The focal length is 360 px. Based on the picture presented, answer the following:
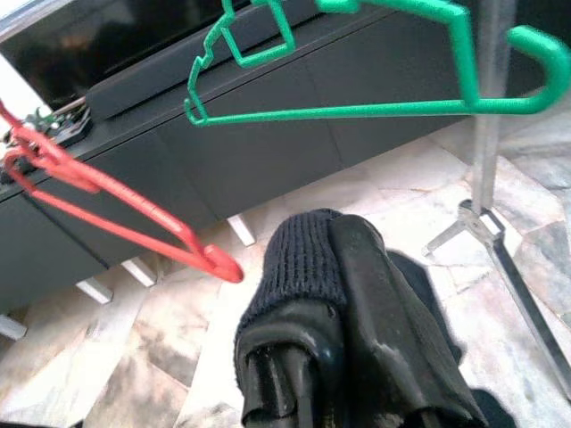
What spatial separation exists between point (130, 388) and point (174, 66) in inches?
34.15

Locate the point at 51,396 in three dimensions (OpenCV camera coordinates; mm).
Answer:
(-706, 570, 1078)

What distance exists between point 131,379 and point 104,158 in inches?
24.53

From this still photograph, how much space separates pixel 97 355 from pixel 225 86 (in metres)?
0.922

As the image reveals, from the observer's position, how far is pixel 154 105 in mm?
870

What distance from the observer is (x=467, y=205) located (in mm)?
568

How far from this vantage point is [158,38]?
0.944 m

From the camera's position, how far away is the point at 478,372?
68.9cm

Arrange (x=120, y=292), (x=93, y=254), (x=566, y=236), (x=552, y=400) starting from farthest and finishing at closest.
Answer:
(x=120, y=292)
(x=93, y=254)
(x=566, y=236)
(x=552, y=400)

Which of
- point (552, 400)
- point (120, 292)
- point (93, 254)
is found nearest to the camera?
point (552, 400)

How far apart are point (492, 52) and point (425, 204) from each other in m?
0.716

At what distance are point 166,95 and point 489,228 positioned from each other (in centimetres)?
75.6

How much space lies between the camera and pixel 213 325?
1.026m

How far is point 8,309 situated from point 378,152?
1.203 meters

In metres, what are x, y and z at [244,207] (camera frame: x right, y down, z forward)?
(-0.109, -0.003, 0.984)

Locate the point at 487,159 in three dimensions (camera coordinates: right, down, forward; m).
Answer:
(0.264, -0.064, 0.463)

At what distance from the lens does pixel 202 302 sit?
43.47 inches

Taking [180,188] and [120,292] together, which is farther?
[120,292]

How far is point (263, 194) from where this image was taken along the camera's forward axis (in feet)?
3.157

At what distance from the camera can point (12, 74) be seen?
1.073 meters

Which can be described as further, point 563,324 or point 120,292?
point 120,292

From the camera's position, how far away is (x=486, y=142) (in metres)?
0.442
